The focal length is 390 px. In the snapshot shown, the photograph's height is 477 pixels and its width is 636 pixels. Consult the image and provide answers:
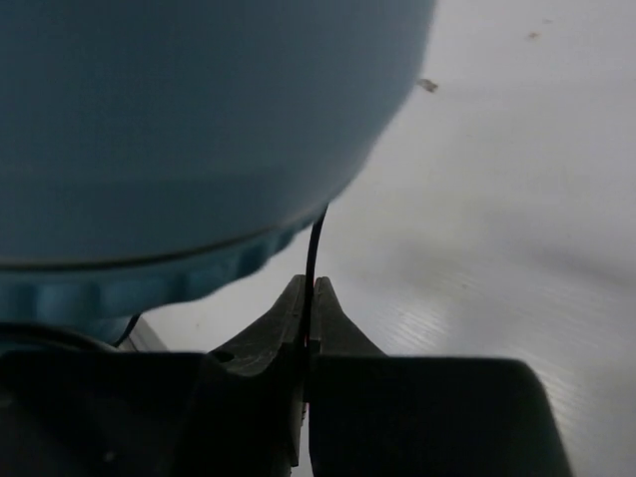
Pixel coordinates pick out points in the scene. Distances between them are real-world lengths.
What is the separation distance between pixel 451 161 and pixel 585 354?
0.182m

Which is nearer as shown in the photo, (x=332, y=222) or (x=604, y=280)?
(x=604, y=280)

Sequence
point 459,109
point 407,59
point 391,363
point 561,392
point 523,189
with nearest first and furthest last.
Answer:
point 391,363 → point 561,392 → point 523,189 → point 459,109 → point 407,59

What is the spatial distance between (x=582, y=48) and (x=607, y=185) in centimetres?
13.3

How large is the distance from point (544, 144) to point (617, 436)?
195mm

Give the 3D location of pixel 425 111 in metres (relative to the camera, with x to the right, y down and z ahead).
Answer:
(0.106, -0.126, 0.383)

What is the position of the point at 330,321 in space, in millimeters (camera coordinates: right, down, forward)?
(3, 21, 98)

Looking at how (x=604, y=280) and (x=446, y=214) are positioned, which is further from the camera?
(x=446, y=214)

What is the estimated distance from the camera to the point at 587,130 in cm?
26.9

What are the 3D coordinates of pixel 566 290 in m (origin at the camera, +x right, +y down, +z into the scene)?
(0.150, 0.032, 0.231)

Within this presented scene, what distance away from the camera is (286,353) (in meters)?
0.079

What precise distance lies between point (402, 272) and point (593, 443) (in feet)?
0.520

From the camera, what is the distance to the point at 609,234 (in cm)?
23.0

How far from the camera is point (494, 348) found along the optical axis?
24.2 cm

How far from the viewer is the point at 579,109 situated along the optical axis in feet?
0.916

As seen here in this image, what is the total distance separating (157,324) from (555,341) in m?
0.460

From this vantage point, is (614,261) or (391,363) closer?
(391,363)

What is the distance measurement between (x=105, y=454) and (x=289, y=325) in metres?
0.067

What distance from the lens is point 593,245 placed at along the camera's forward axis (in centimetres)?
23.3

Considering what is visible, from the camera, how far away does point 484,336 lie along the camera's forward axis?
0.818 feet

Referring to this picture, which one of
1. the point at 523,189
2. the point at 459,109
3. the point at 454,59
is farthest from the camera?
the point at 454,59

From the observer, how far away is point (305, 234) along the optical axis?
1.349 feet

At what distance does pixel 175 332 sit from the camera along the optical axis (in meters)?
0.480
